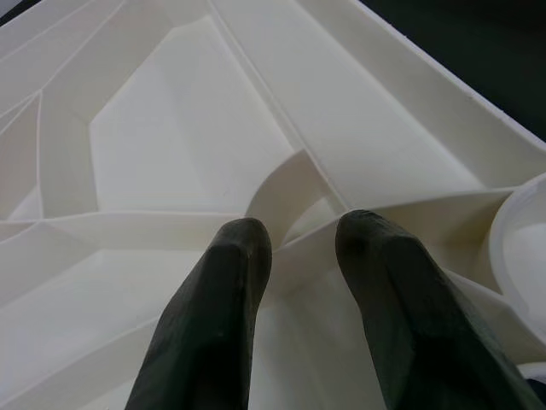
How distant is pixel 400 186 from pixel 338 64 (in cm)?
7.6

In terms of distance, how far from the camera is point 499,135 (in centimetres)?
10.9

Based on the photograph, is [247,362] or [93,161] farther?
[93,161]

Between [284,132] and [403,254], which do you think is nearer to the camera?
[403,254]

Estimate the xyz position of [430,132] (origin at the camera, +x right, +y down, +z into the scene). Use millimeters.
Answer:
(61, -27, 134)

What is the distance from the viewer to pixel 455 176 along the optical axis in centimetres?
12.1

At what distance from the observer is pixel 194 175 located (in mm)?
157

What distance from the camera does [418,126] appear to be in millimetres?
138

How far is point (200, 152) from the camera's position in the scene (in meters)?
0.166

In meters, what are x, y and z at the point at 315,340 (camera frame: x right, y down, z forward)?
(0.012, 0.043, 0.107)

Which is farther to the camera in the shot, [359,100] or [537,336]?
[359,100]

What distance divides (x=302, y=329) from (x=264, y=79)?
12.4 centimetres

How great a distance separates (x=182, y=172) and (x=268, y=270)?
88 mm

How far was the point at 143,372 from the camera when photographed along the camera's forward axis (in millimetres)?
61

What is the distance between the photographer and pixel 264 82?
0.176 metres

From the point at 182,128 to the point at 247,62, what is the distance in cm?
5.1

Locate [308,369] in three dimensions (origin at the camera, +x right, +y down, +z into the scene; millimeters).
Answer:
(10, 51, 103)

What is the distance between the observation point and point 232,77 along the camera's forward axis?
0.189 meters

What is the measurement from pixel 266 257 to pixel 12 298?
136mm

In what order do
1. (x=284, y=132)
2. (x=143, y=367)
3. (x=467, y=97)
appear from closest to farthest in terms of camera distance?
(x=143, y=367), (x=467, y=97), (x=284, y=132)

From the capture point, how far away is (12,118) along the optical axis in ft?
0.602

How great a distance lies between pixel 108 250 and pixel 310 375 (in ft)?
0.341

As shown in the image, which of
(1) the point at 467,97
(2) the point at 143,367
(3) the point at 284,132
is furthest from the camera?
(3) the point at 284,132
